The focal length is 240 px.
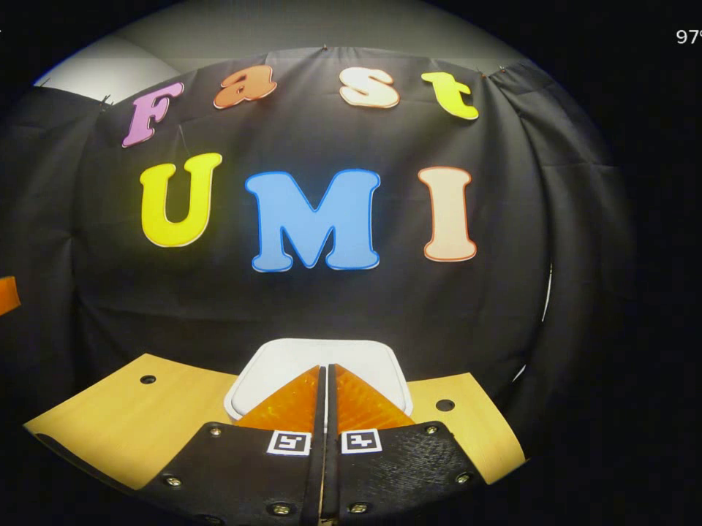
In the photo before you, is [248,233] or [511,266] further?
[511,266]

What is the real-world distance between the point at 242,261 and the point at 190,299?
0.705ft

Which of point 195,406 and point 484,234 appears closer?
point 195,406

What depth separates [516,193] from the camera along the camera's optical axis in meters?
0.583

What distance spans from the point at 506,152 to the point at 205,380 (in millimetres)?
1229

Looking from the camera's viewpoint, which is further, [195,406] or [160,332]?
[160,332]

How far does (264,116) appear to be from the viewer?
502mm

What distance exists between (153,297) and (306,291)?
1.623 ft

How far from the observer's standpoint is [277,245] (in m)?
0.557

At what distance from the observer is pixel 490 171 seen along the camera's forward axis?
0.582 m

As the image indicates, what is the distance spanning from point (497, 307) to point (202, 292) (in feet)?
2.880

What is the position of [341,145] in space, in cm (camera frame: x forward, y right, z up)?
(54.0, -1.9, 34.7)

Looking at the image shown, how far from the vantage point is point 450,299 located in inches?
24.33

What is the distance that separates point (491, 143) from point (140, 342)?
4.669 feet

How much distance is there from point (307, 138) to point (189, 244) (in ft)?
1.493

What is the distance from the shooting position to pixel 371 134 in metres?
0.544

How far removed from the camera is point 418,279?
0.605m

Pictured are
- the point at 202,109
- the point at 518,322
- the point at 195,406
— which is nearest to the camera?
the point at 195,406

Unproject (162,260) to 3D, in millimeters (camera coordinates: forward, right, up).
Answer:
(512, -538, 13)

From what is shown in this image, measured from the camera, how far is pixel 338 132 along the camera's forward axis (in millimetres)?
534

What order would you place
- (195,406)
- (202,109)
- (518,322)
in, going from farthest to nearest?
(518,322) > (202,109) > (195,406)

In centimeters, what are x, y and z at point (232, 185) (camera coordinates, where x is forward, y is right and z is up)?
(52.0, -30.1, 23.3)

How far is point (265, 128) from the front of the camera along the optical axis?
20.01 inches
